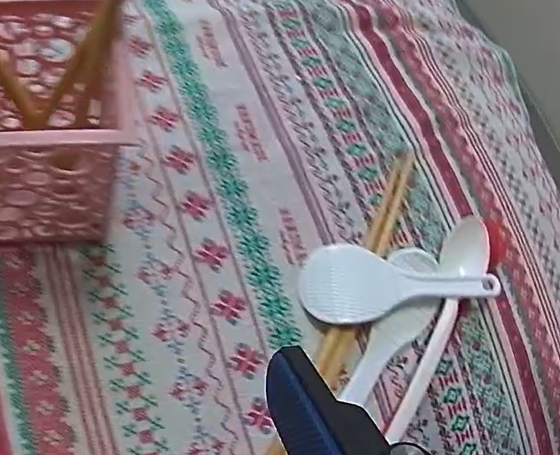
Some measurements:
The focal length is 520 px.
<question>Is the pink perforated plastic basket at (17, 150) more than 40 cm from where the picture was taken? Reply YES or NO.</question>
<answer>NO</answer>
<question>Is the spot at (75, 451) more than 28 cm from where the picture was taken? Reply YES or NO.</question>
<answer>NO</answer>
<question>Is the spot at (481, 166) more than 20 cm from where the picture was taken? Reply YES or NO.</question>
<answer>YES</answer>
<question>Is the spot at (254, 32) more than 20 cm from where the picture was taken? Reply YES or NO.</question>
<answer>YES</answer>
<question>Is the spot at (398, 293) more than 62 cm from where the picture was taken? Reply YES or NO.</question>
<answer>NO</answer>
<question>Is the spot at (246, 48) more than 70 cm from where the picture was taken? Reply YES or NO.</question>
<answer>NO</answer>
